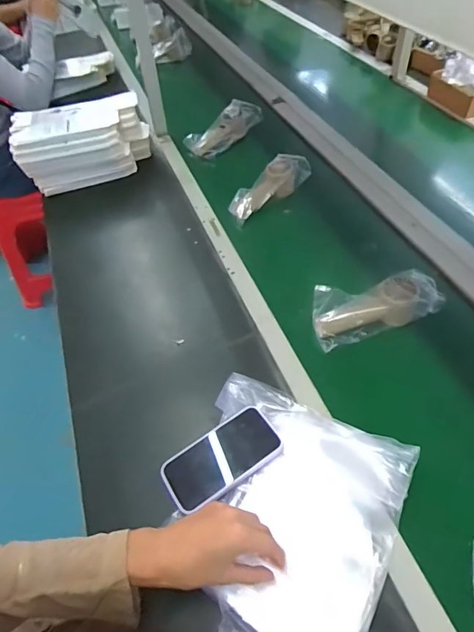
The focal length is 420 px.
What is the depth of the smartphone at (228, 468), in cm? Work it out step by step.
Edge pixels: (170, 495), (270, 426)
Real size across the view ≈ 15.5 cm
Apparent size = √((270 − 170)² + (495 − 426)²) = 121 px
Distance from the camera = focal length × real size ÷ apparent size = 420 × 15.5 ÷ 121 = 53.8 cm
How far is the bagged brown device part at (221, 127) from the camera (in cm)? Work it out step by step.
Edge pixels: (192, 155), (256, 105)
Real size across the view ≈ 20.1 cm
Apparent size = √((256 − 192)² + (155 − 105)²) = 81 px
Distance from the camera = focal length × real size ÷ apparent size = 420 × 20.1 ÷ 81 = 104.2 cm
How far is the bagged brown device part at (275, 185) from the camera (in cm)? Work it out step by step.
Edge pixels: (235, 220), (305, 157)
Real size across the view ≈ 19.5 cm
Apparent size = √((305 − 235)² + (220 − 157)²) = 94 px
Distance from the camera = focal length × real size ÷ apparent size = 420 × 19.5 ÷ 94 = 87.1 cm
